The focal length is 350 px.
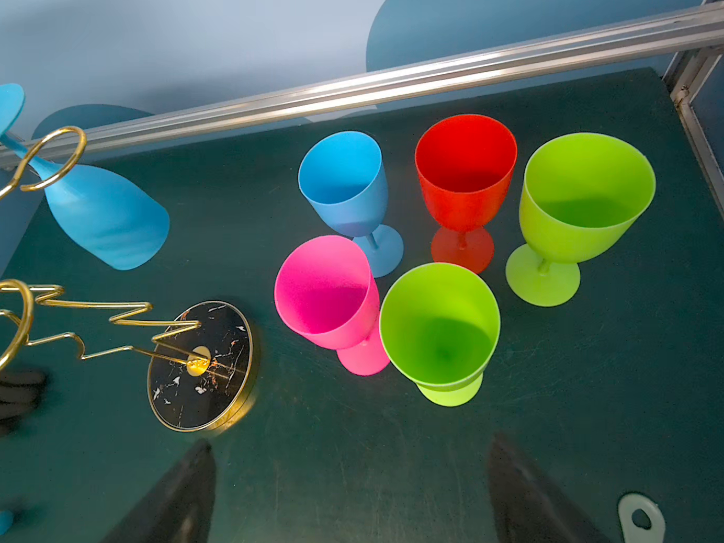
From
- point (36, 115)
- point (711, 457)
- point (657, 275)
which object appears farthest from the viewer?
point (36, 115)

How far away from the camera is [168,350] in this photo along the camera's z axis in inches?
18.67

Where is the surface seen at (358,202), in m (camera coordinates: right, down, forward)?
(-0.004, -0.061, 0.324)

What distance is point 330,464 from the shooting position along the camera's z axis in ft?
1.283

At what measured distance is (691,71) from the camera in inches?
17.91

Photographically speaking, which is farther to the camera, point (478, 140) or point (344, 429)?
point (344, 429)

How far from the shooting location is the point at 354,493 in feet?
1.231

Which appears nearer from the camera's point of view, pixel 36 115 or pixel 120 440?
pixel 120 440

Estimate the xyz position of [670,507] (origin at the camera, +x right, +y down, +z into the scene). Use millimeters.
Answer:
(253, 182, 316)

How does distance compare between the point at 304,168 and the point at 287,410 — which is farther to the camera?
the point at 287,410

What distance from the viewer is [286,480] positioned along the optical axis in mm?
395

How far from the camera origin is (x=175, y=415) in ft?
1.429

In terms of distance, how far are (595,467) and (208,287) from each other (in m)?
0.500

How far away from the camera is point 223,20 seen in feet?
1.539

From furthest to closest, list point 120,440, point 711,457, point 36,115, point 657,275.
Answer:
point 36,115 → point 120,440 → point 657,275 → point 711,457

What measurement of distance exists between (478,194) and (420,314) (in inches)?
4.12

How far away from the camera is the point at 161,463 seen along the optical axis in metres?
0.436

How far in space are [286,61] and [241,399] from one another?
45.7 centimetres

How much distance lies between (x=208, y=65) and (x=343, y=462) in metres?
0.564

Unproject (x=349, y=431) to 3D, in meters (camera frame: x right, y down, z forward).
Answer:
(-0.015, 0.165, 0.399)

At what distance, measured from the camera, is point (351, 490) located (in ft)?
1.235

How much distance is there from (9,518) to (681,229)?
2.837 feet

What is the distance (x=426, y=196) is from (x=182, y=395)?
0.377m
